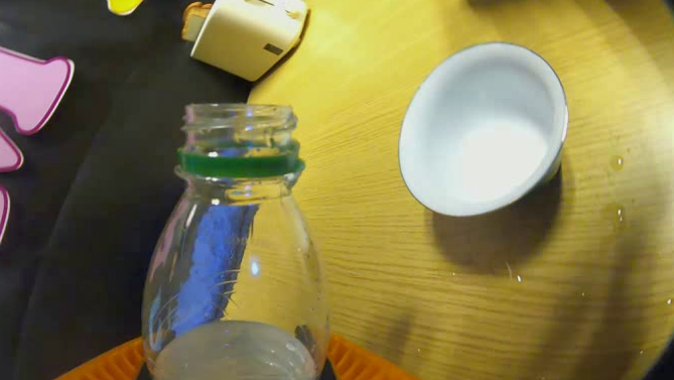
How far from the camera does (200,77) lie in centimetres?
53.5

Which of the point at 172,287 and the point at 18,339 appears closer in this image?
the point at 172,287

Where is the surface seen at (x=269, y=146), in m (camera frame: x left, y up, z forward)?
(0.016, 0.012, 0.077)

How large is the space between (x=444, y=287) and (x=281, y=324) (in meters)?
0.12

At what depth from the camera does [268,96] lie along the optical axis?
53.1cm

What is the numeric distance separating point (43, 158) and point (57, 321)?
28.5 cm

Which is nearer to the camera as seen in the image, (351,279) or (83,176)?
(351,279)

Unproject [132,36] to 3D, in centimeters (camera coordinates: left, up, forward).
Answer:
(34.2, 32.1, 43.0)

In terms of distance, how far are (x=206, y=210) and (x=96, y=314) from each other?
1.536 ft

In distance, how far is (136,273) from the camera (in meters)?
0.41

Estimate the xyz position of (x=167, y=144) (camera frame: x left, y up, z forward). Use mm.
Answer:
(275, 87, 473)

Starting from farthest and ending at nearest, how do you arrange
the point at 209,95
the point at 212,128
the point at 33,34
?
1. the point at 209,95
2. the point at 33,34
3. the point at 212,128

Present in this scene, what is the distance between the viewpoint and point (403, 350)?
0.17 metres

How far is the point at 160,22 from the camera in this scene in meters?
0.47

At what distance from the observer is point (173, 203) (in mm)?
471

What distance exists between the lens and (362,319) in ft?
0.68

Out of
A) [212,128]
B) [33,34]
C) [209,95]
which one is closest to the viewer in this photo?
[212,128]

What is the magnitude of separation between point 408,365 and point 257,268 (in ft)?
0.47

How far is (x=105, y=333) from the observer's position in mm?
357

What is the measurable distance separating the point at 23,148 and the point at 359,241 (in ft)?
1.52

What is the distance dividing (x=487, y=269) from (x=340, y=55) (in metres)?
0.32

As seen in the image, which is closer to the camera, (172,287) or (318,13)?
(172,287)

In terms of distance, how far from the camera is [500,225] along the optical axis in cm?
15.4
